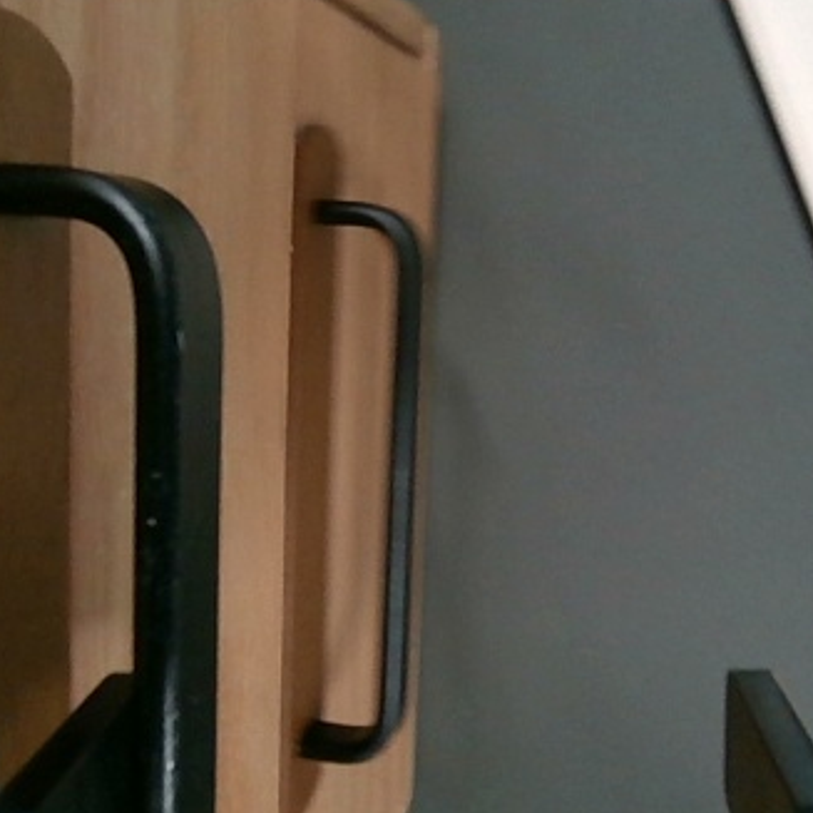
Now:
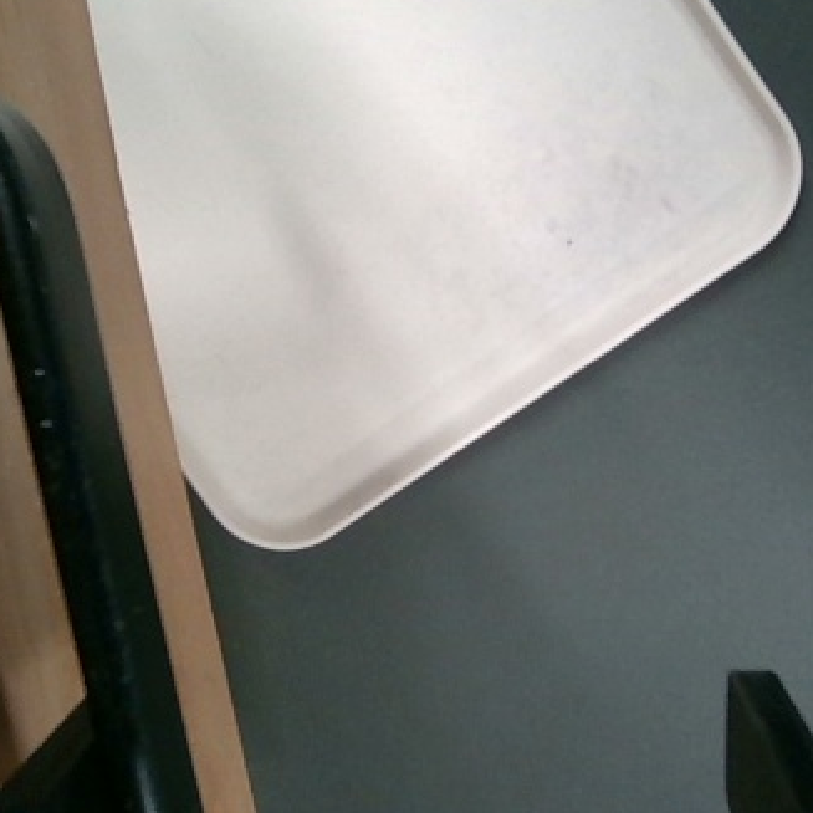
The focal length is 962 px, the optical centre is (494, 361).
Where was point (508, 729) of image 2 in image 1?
out of view
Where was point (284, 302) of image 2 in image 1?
out of view
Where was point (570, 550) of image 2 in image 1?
out of view
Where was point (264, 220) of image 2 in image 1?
out of view
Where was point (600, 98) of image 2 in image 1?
out of view
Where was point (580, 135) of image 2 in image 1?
out of view
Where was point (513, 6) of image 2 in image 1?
out of view
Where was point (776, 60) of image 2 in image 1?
out of view
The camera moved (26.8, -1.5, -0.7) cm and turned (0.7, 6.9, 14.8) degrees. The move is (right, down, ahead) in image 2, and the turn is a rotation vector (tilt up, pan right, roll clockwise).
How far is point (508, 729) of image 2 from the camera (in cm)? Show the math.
Same point in image 1: out of view, so can't triangulate
Estimated depth ≈ 40.0 cm
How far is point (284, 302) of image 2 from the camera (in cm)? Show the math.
Same point in image 1: out of view, so can't triangulate
Estimated depth ≈ 38.1 cm
